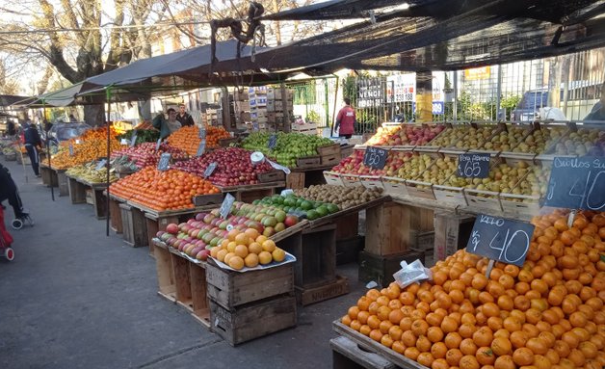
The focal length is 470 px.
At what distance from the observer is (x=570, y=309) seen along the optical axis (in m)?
2.65

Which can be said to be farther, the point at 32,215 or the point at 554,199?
the point at 32,215

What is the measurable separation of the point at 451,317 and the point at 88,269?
532 centimetres

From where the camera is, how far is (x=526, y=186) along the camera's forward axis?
14.3 feet

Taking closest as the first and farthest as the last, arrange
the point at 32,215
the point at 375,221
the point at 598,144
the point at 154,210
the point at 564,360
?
the point at 564,360, the point at 598,144, the point at 375,221, the point at 154,210, the point at 32,215

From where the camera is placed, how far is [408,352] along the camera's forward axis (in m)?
2.66

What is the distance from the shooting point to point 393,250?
17.3 ft

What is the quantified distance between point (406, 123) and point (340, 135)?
5881 millimetres

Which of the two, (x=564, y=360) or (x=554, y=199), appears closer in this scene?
(x=564, y=360)

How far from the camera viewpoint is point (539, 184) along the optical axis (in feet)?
14.1

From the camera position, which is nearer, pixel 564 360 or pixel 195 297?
pixel 564 360

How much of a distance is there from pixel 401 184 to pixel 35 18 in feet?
61.5

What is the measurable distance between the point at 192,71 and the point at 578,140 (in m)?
5.96

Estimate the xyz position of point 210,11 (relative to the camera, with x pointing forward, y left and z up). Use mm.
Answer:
(15068, 2973, 5603)

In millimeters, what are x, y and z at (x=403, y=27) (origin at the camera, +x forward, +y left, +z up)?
(4697, -1014, 1582)

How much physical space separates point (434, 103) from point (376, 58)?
8934 millimetres

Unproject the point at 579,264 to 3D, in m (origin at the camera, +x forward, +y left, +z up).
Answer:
(2.90, -1.73, -0.50)

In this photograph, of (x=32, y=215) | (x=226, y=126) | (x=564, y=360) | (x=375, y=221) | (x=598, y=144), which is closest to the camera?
(x=564, y=360)

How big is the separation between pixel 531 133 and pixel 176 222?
4.64 metres

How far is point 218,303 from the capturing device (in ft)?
13.6

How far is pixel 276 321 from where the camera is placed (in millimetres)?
4249

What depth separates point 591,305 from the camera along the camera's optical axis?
8.84 ft

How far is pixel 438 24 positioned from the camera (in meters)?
4.46
